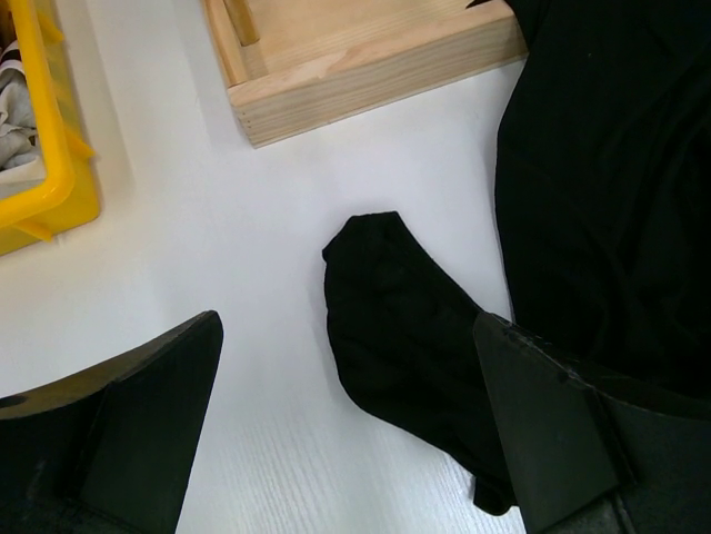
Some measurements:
Would turning the camera right reduce the error in centring the yellow bin at pixel (62,203)?

no

Does the yellow bin at pixel (62,203) come after or before the image centre in a right-to-left scan?

after

